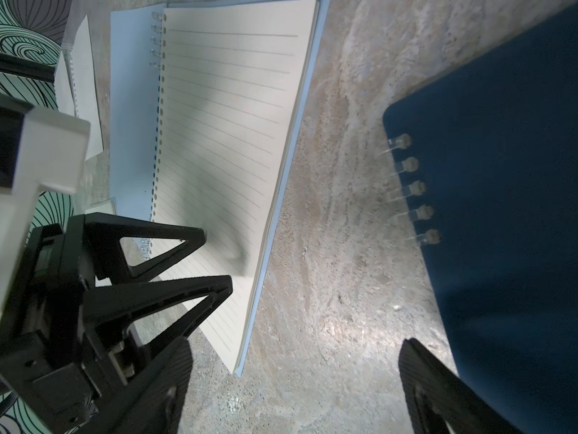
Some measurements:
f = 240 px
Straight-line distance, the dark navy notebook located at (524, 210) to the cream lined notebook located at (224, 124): 180 millimeters.
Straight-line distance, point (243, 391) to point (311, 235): 151 millimeters.
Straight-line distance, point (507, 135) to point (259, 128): 129 millimeters.
